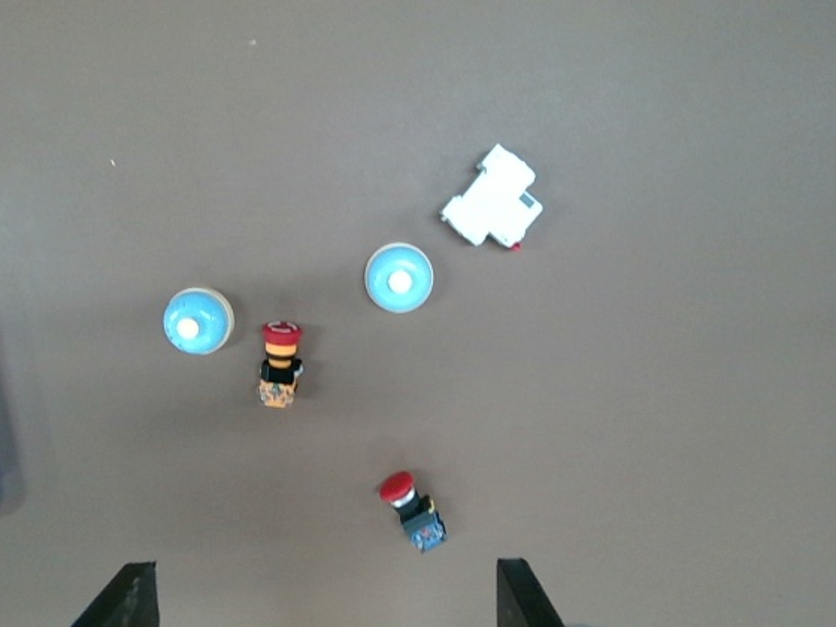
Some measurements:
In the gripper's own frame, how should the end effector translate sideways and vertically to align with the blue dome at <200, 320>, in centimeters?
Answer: 13.5 left, then 5.4 up
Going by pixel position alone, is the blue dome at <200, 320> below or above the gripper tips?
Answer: Above
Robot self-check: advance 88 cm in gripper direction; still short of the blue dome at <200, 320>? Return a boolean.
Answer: False
